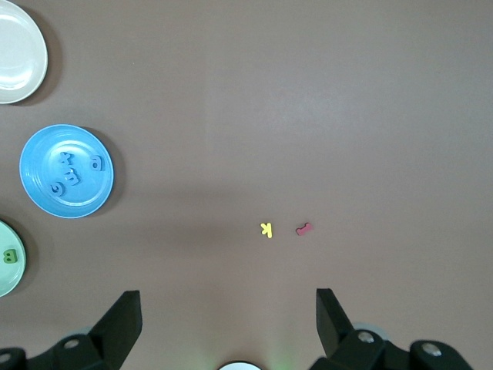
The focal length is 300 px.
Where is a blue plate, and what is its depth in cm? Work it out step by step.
Position in the image: (65, 167)
Endpoints: (31, 136), (101, 206)
Size in the image = √((101 − 31)² + (206 − 136)²) = 99 px
Physical size ≈ 19.9 cm
Distance from the camera = focal length × physical size ÷ size in the image = 300 × 19.9 ÷ 99 = 60.3 cm
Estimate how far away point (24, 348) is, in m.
0.713
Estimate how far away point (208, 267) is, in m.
0.673
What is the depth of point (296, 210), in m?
0.650
